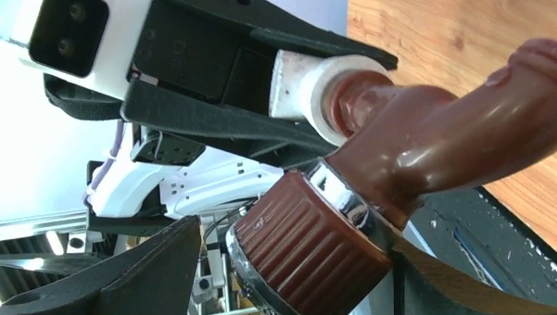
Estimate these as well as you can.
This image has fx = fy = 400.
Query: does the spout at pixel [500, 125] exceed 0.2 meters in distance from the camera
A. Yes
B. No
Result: B
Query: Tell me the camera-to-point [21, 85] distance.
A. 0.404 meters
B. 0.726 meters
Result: B
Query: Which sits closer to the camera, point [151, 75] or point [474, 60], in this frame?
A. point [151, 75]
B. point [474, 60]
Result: A
